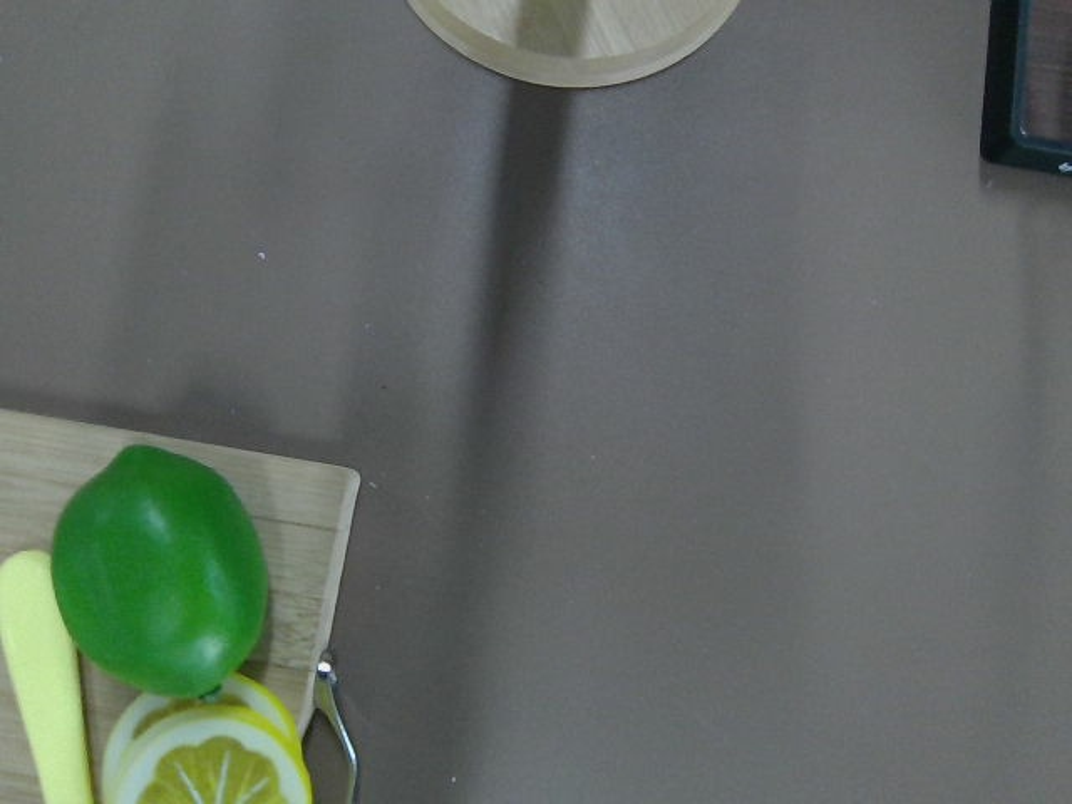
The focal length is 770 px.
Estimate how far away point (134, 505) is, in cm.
21.0
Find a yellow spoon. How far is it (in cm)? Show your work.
Pixel: (39, 649)
Endpoints: (14, 688), (77, 672)
Size in pixels = sqrt((77 - 14)^2 + (688 - 672)^2) = 65 px
Physical size: about 1.9 cm
Depth = focal length * physical size / size in pixels = 770 * 1.9 / 65 = 22.5 cm
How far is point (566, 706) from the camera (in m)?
0.27
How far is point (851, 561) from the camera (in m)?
0.28
